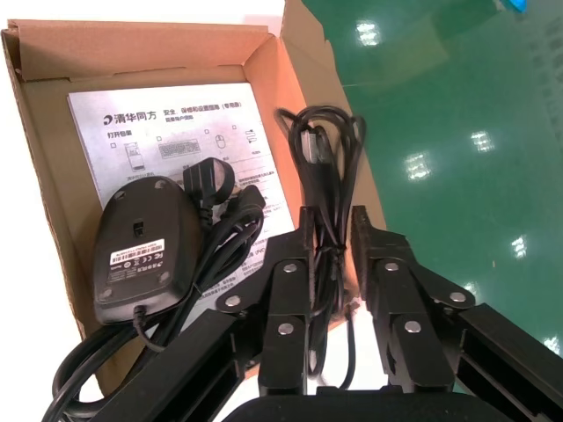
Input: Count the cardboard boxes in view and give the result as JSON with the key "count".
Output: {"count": 1}
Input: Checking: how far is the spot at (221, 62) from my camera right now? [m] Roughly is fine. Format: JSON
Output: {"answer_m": 0.30}
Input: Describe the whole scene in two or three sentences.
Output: A black gripper holds a bundled black cable over an open brown container. Inside are a black mouse lying upside down, more black cable with a plug, and a white printed sheet with Chinese text and small drawings. A shiny green floor reflecting lights is visible at the right.
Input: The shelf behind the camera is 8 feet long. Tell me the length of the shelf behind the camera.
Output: 8 feet
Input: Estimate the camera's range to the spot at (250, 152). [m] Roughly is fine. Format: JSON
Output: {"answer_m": 0.31}
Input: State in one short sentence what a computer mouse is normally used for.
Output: It is used to move the pointer and click on things on a computer screen.
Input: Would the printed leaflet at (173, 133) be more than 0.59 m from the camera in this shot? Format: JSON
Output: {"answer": false}
